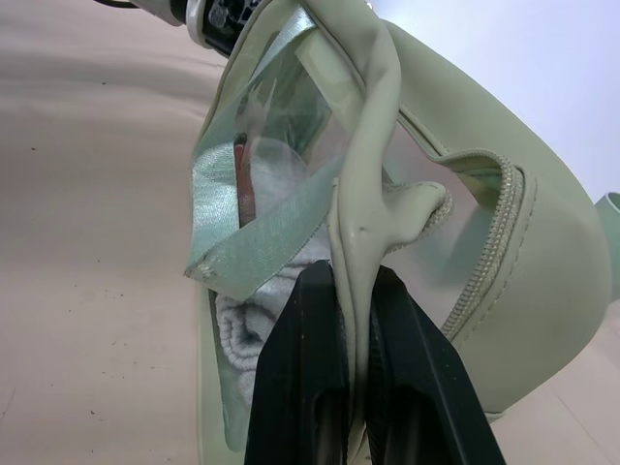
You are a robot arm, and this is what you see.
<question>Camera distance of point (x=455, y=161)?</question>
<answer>101 mm.</answer>
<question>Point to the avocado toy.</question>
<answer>There isn't an avocado toy in this view.</answer>
